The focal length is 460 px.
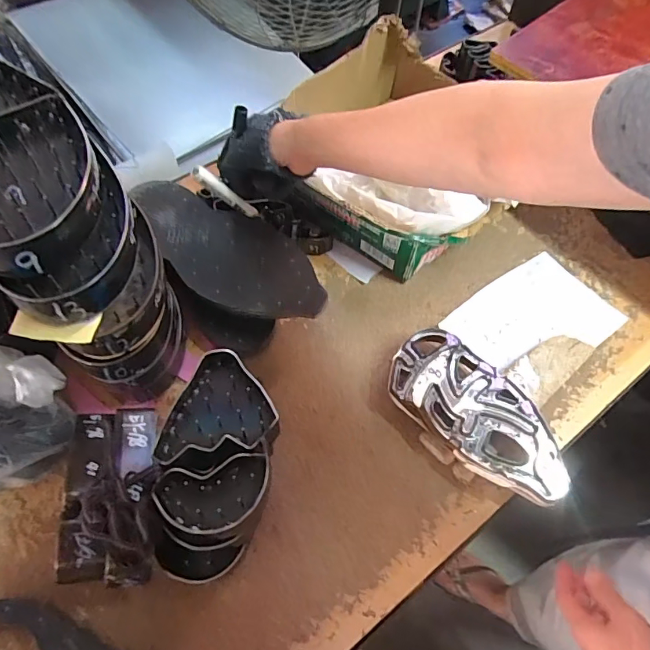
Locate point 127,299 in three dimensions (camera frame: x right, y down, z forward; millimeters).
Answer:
(-175, -22, 407)

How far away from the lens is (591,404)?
0.529 m

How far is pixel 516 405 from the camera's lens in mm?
490

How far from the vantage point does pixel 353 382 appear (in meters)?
0.535

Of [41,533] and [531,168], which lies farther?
[41,533]

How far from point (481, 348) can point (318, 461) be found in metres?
0.240

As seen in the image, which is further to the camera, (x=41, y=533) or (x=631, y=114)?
(x=41, y=533)

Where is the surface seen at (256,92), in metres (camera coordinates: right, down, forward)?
(-0.220, -0.744, 1.475)

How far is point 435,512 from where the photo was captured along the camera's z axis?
0.472 metres

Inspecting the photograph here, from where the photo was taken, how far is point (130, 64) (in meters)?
1.380

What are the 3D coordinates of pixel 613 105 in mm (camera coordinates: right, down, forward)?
(152, -115, 242)

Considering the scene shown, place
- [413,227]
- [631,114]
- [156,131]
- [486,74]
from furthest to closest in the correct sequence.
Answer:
[156,131] > [486,74] > [413,227] > [631,114]

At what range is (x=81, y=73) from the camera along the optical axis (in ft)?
4.456

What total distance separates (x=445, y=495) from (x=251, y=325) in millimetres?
284

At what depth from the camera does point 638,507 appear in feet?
4.112

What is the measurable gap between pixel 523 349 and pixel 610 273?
189mm

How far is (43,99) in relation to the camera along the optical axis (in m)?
0.395

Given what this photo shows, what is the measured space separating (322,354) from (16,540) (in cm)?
35.8

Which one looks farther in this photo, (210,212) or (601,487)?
(601,487)

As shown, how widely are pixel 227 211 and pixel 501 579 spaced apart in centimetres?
99.6

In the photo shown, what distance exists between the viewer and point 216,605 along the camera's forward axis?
428 millimetres

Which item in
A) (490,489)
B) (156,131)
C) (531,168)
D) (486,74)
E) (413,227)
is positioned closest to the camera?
(531,168)

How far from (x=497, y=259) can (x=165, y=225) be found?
1.420 feet
